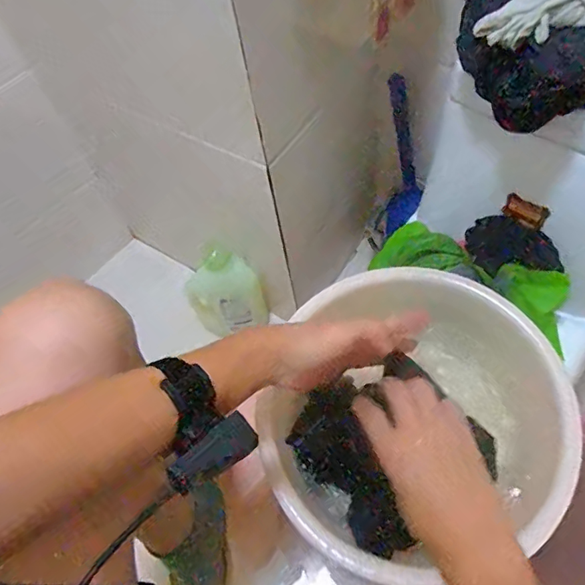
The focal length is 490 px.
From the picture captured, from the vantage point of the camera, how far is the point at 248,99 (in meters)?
0.686

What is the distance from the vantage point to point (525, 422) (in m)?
0.583

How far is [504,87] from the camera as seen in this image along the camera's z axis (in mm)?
529

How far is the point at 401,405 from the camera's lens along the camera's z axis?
464 millimetres

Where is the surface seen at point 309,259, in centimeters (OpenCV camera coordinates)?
(3.7, -7.2, 106.1)

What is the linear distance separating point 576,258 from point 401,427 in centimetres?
49.6

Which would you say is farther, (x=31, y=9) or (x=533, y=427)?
(x=533, y=427)

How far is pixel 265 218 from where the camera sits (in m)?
0.894

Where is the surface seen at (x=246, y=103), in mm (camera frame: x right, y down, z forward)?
(-65, -268, 689)

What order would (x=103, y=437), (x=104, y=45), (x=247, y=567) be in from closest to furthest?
(x=103, y=437)
(x=104, y=45)
(x=247, y=567)

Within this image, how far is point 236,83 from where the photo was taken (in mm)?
662

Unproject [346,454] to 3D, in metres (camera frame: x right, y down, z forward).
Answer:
(0.064, 0.186, 0.580)

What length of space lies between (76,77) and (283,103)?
274 mm

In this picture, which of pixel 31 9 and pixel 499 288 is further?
pixel 499 288

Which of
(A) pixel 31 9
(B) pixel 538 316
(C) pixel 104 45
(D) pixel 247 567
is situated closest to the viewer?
(A) pixel 31 9

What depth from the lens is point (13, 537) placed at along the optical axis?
1.079 feet

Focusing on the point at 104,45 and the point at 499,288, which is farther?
the point at 499,288

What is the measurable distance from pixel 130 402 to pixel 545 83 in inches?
20.56

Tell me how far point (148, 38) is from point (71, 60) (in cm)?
9.6

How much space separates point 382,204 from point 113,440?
767 mm

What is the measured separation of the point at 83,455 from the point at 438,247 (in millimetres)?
520

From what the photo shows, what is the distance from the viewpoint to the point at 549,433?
1.801ft

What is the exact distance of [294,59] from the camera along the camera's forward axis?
0.654 m
